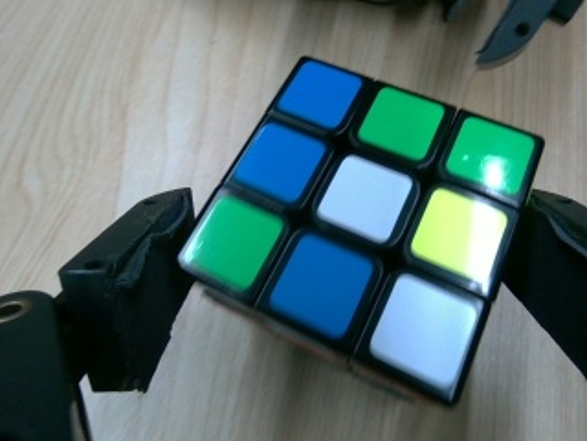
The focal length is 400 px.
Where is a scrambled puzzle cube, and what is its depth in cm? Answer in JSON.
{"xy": [347, 243], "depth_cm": 6.7}
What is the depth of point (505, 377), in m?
0.115
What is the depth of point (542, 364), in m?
0.115
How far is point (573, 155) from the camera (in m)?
0.142
